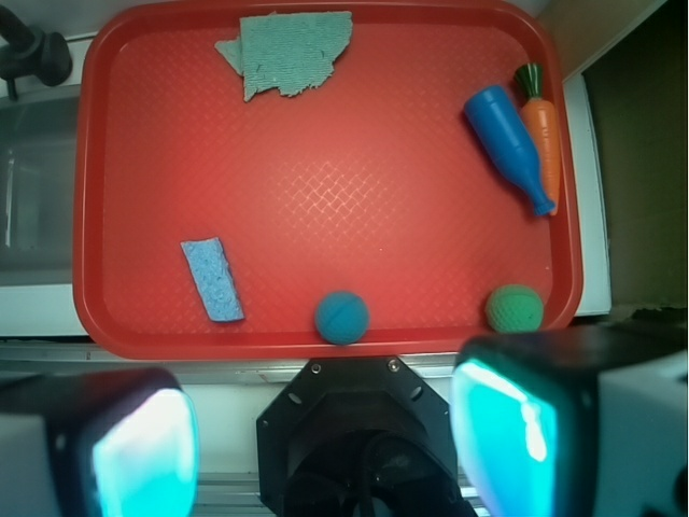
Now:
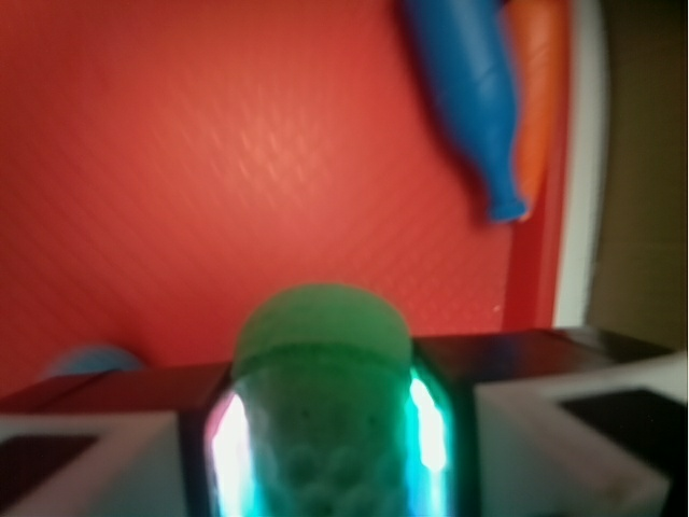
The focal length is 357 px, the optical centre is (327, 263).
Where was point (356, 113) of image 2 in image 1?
[454, 170]
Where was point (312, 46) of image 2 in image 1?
[429, 142]
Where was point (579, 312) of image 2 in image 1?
[604, 271]
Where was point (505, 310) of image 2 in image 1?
[553, 268]
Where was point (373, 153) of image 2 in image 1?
[465, 189]
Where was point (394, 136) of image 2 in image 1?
[475, 179]
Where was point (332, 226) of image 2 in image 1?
[448, 228]
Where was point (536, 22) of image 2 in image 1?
[543, 112]
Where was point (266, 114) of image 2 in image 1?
[411, 176]
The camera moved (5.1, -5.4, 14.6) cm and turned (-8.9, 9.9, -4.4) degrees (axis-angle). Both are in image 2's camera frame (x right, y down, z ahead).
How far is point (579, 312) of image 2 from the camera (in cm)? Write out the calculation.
Same point in image 1: (604, 271)
Lens distortion: too large to triangulate
Depth ~ 19.0 cm
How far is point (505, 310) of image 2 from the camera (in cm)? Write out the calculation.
Same point in image 1: (553, 268)
Lens distortion: too large to triangulate
Depth ~ 17.7 cm
